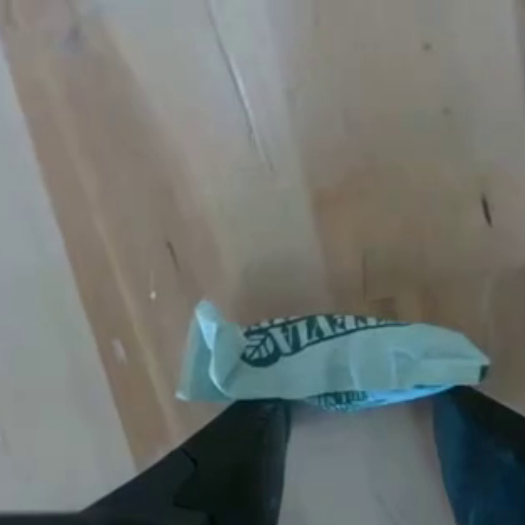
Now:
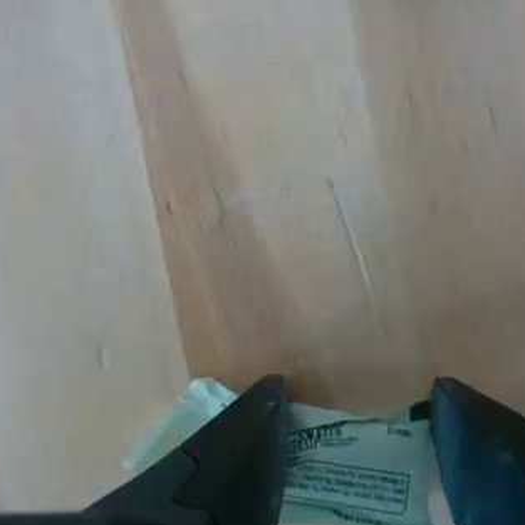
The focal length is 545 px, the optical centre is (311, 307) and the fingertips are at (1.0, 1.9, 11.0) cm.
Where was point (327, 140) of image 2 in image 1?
out of view
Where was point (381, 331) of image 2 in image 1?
[268, 171]
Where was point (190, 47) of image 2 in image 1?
out of view
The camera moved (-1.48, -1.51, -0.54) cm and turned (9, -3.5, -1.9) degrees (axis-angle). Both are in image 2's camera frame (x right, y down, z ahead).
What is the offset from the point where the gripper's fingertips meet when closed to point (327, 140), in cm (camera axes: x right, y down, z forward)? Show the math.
In image 1: out of view, so can't triangulate
Depth by eye ≈ 10.3 cm
Right of the camera = (x - centre x) * depth / focal length = (327 - 311) * 10.3 / 545 = 0.3 cm
Down from the camera = (y - centre y) * depth / focal length = (140 - 307) * 10.3 / 545 = -3.2 cm
Offset = (right, down, depth) - fingertips = (0.3, -3.2, 10.3) - (1.0, 1.9, 11.0) = (-0.7, -5.1, -0.7) cm
Between the fingers? no
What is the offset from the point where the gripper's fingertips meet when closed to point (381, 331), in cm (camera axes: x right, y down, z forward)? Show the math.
In image 1: (268, 171)
Lens distortion: small
With the camera's turn undone = (268, 171) rotated by (-9, 3.5, 1.9) degrees = (305, 259)
Shift in x = 305 - 381 = -76 px
Pixels from centre = 305 - 311 = -6 px
Depth = (focal length * move right - pixels from centre * move ahead) / shift = (545 * (-1.48) - (-6) * (-0.54)) / (-76) = (-806.6 - 3.24) / (-76) = -809.84 / (-76) = 10.7 cm
Right of the camera = (x - centre x) * depth / focal length = (381 - 311) * 10.7 / 545 = 1.4 cm
Down from the camera = (y - centre y) * depth / focal length = (331 - 307) * 10.7 / 545 = 0.5 cm
Offset = (right, down, depth) - fingertips = (1.4, 0.5, 10.7) - (1.0, 1.9, 11.0) = (0.4, -1.4, -0.3) cm
Between the fingers? maybe
